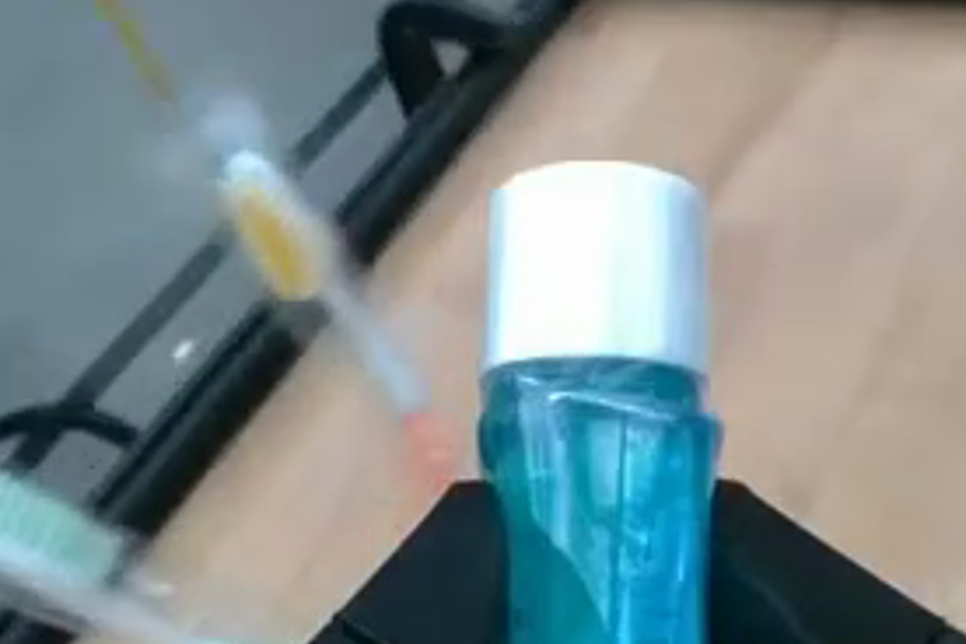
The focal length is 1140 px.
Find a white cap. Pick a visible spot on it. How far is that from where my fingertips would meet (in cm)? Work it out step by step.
Where the fingertips would meet: at (601, 525), depth ~ 11.0 cm
White cap: at (600, 281), depth ~ 10.0 cm
Ahead = object depth - fingertip depth = 10.0 - 11.0 = -1.0 cm
Right of the fingertips ~ -0.1 cm
Down from the fingertips ~ -2.3 cm
Distance = sqrt(ahead**2 + right**2 + down**2) = sqrt((-1.0)**2 + (-0.1)**2 + (-2.3)**2) = 2.5 cm
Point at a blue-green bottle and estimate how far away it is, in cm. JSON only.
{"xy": [600, 432], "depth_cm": 9.5}
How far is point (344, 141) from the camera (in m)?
2.086
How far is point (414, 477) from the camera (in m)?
0.383
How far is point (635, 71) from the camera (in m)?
0.516
